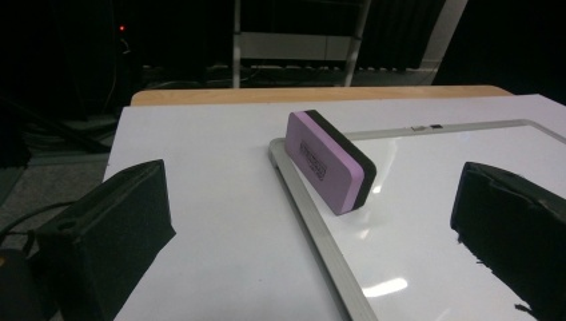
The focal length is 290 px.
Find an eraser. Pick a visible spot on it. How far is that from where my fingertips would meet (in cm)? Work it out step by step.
Where the fingertips would meet: pixel (307, 180), depth ≈ 11.4 cm
Eraser: pixel (338, 170), depth ≈ 24.1 cm
Ahead = object depth - fingertip depth = 24.1 - 11.4 = 12.7 cm
Right of the fingertips ≈ 3.6 cm
Down from the fingertips ≈ 0.1 cm
Total distance = √(ahead² + right² + down²) = √(12.7² + 3.6² + 0.1²) = 13.2 cm
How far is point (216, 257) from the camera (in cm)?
22.0
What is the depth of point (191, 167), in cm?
30.0
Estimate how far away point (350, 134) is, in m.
0.37
